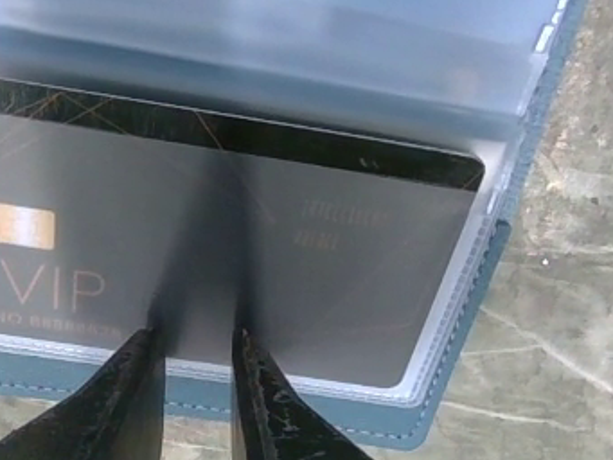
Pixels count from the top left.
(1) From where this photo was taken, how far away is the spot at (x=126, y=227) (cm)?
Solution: 13.5
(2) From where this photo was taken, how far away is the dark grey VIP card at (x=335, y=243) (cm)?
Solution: 13.8
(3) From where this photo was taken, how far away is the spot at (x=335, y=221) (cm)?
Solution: 13.6
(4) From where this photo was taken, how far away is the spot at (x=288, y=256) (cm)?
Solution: 13.9
